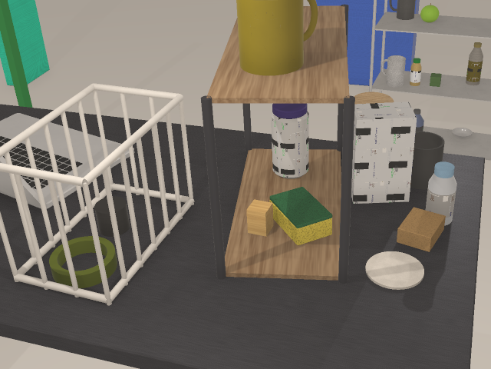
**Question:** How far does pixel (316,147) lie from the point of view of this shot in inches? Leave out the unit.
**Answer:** 52.4

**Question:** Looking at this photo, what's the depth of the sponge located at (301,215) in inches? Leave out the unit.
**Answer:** 41.1

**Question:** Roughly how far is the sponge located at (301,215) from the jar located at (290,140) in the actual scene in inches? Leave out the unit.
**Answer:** 7.0

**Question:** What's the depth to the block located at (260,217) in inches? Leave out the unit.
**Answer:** 41.5

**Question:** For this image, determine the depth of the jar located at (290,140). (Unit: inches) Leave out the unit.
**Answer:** 46.0

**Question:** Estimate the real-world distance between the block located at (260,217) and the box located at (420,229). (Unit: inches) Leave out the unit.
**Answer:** 9.8

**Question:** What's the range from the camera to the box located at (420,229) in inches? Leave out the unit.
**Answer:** 40.6

